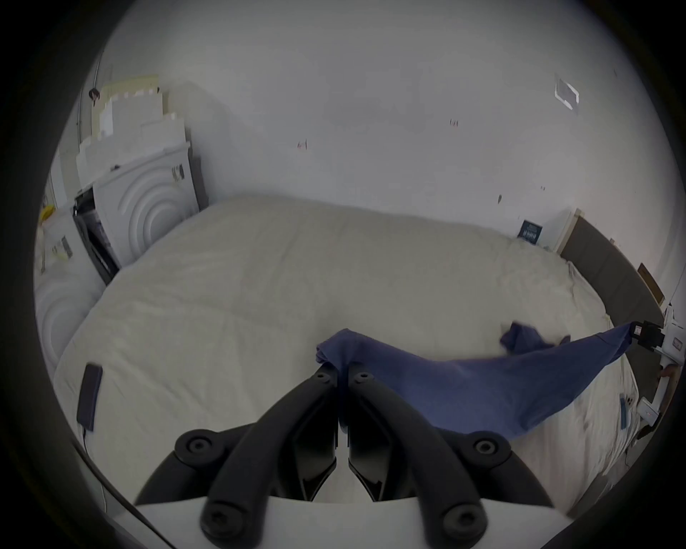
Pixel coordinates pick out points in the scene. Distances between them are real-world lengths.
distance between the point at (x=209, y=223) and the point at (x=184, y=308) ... 43.8 cm
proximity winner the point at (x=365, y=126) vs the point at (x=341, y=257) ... the point at (x=341, y=257)
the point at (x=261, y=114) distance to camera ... 69.0 cm
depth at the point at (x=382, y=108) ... 63.7 cm
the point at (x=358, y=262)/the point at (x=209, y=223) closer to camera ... the point at (x=358, y=262)
